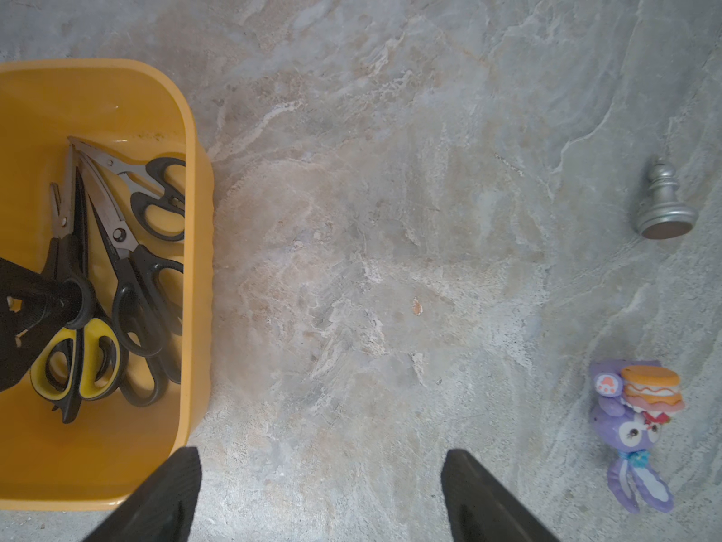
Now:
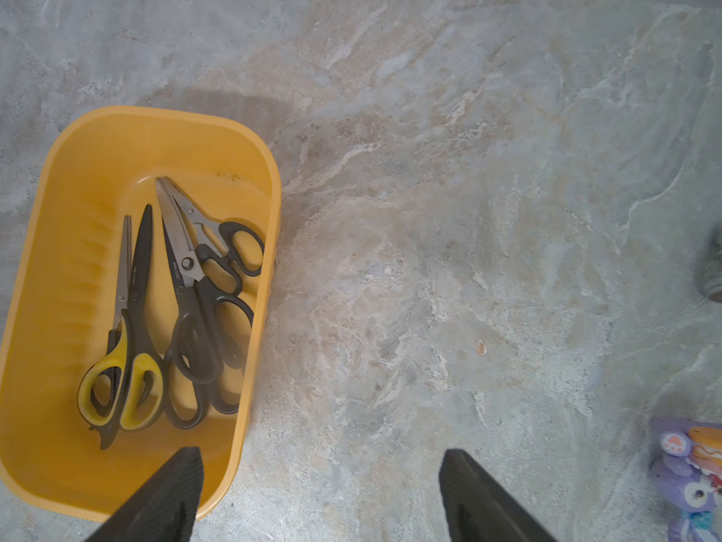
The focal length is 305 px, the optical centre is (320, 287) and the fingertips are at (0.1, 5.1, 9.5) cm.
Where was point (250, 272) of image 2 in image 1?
[175, 237]
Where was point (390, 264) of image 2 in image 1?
[319, 229]
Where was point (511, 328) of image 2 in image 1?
[447, 284]
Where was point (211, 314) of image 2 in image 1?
[151, 284]
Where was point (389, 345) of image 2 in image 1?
[323, 313]
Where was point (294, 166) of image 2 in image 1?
[211, 132]
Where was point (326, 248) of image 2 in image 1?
[251, 217]
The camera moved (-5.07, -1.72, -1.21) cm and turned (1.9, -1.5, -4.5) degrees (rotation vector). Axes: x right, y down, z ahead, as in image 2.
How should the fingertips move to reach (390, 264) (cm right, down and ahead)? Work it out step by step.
Same point in image 1: (319, 229)
Lens distortion: small
Corrected for the turn = (319, 229) rotated by (-1.9, 1.5, 4.5) degrees = (331, 240)
Parallax in x = 331 - 390 = -59 px
Pixels from centre = 331 - 320 = 11 px
Depth = (focal length × move right - pixels from centre × move ahead) / parallax = (305 × (-5.07) - 11 × (-1.21)) / (-59) = (-1546.35 - (-13.31)) / (-59) = -1533.04 / (-59) = 26.0 cm
Right of the camera ≈ 6.1 cm
Down from the camera ≈ -1.8 cm
Offset = (right, down, depth) - fingertips = (6.1, -1.8, 26.0) - (0.1, 5.1, 9.5) = (6.0, -6.9, 16.5) cm
Between the fingers? no
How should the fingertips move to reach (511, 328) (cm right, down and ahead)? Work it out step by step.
Same point in image 1: (447, 284)
Lens distortion: small
Corrected for the turn = (447, 284) rotated by (-1.9, 1.5, 4.5) degrees = (456, 305)
Parallax in x = 456 - 511 = -55 px
Pixels from centre = 456 - 320 = 136 px
Depth = (focal length × move right - pixels from centre × move ahead) / parallax = (305 × (-5.07) - 136 × (-1.21)) / (-55) = (-1546.35 - (-164.56)) / (-55) = -1381.79 / (-55) = 25.1 cm
Right of the camera ≈ 15.8 cm
Down from the camera ≈ 3.1 cm
Offset = (right, down, depth) - fingertips = (15.8, 3.1, 25.1) - (0.1, 5.1, 9.5) = (15.7, -2.0, 15.6) cm
Between the fingers? no
